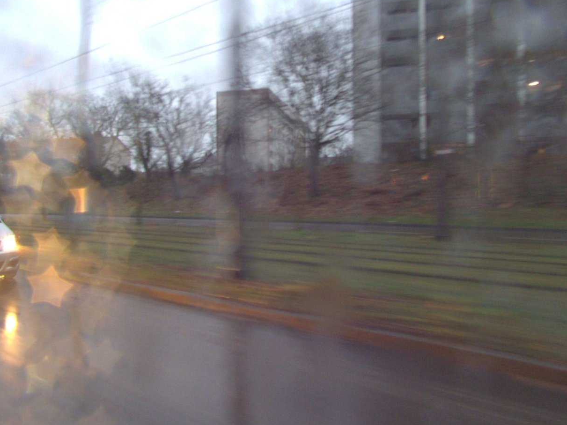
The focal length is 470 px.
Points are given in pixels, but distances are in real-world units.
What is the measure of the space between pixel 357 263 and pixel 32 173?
5980 centimetres

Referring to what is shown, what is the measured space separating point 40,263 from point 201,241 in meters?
5.66

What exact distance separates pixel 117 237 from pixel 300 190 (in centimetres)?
1801

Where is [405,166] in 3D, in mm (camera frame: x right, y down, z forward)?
(7812, -2903, 30866)

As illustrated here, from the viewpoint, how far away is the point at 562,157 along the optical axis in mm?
26065

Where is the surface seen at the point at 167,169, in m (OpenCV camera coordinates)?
(-11.20, -4.00, 44.27)

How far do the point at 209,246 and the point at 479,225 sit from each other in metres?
14.1

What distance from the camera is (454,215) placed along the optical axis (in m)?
24.2

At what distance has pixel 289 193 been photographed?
32.5 metres

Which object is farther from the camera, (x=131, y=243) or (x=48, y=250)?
(x=131, y=243)

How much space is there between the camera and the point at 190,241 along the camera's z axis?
47.7ft

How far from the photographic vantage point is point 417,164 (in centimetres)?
3035

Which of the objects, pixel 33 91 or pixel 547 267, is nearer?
pixel 547 267

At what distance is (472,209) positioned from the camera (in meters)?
24.2

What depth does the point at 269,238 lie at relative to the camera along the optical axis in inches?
614

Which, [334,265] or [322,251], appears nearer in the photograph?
[334,265]

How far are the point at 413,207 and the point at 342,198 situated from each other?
4.79 metres

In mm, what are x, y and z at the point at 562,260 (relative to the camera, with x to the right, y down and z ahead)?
(5628, 938, 10018)

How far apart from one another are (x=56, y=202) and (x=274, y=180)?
26820 mm

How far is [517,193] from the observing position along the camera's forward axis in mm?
24287

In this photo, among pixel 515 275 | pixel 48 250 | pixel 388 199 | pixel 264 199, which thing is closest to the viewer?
pixel 515 275

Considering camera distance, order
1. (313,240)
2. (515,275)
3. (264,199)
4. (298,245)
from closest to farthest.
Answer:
1. (515,275)
2. (298,245)
3. (313,240)
4. (264,199)

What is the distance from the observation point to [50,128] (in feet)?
95.9
